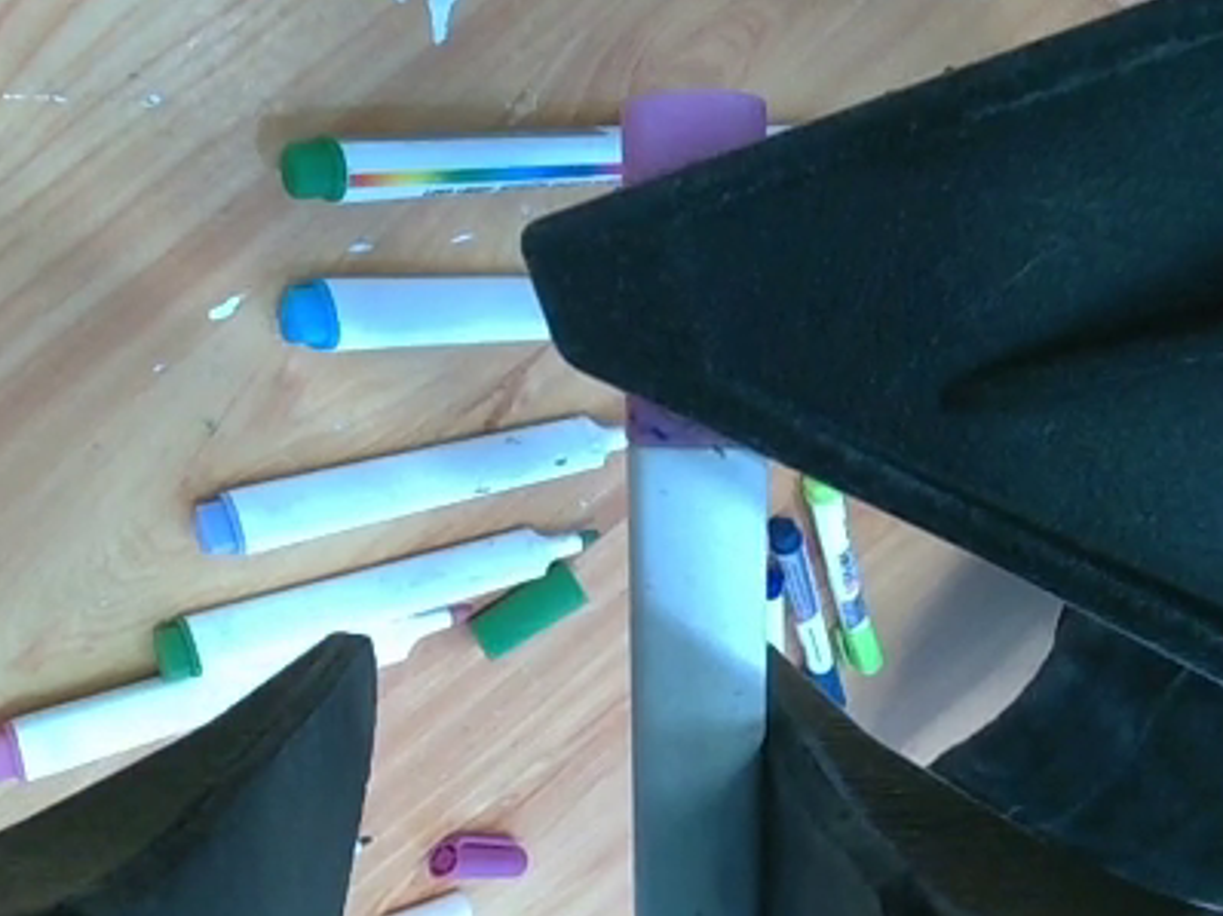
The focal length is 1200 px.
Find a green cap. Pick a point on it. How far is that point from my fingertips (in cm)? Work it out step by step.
Where the fingertips would meet: at (546, 667), depth ≈ 14.9 cm
Green cap: at (534, 608), depth ≈ 31.2 cm
Ahead = object depth - fingertip depth = 31.2 - 14.9 = 16.3 cm
Right of the fingertips ≈ -1.0 cm
Down from the fingertips ≈ 0.6 cm
Distance = sqrt(ahead^2 + right^2 + down^2) = sqrt(16.3^2 + (-1.0)^2 + 0.6^2) = 16.3 cm
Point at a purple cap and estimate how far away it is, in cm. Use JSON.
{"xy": [467, 856], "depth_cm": 38.6}
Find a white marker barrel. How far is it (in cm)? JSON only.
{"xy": [289, 510], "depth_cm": 23.7}
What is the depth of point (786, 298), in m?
0.10
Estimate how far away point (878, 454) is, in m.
0.10
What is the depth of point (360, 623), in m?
0.27
